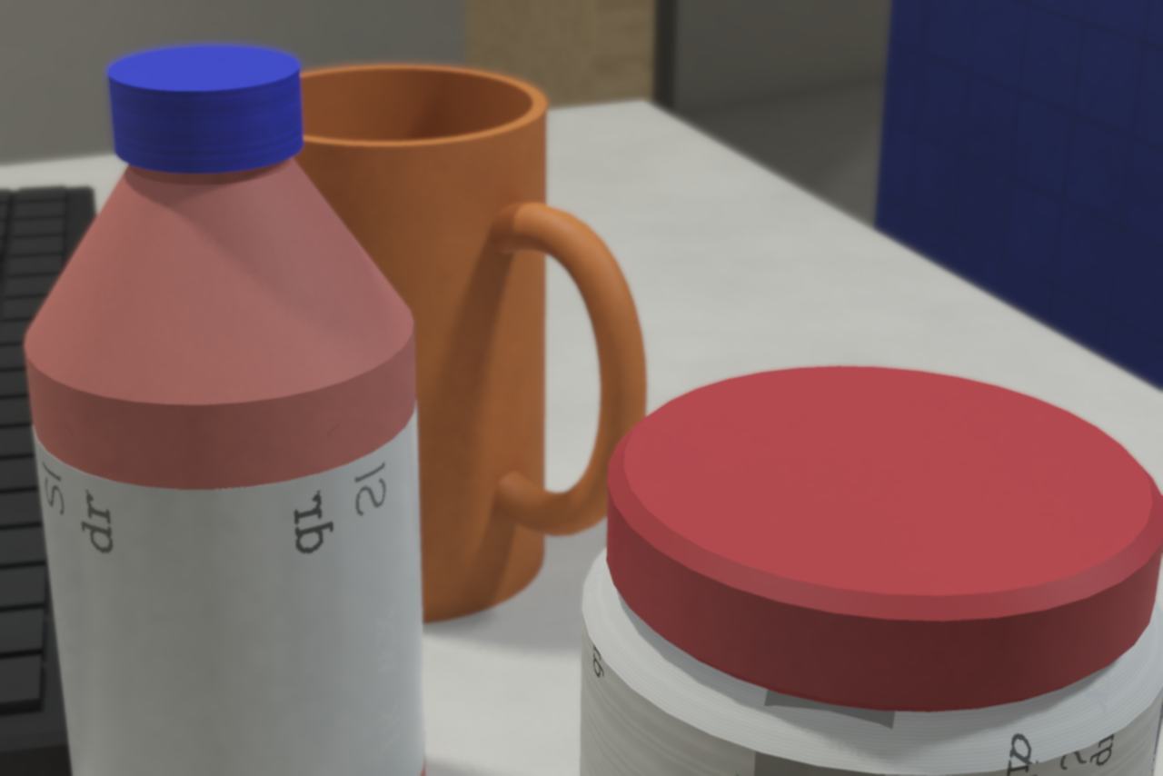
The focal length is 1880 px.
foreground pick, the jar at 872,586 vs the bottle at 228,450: The jar
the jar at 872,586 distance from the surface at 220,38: 3307 millimetres
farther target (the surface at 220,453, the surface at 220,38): The surface at 220,38
